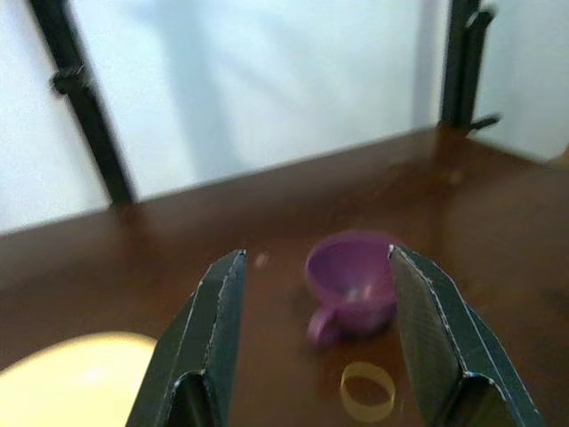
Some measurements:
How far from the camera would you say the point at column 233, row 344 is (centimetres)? Roughly 7.9 centimetres from the viewpoint.
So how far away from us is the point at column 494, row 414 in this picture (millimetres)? I'd estimate 63 millimetres.
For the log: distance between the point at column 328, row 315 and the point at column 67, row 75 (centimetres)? Around 53.7 centimetres.
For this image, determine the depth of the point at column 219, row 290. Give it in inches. 3.1 inches.
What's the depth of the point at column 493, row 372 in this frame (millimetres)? 65 millimetres.
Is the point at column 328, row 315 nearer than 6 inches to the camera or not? Nope
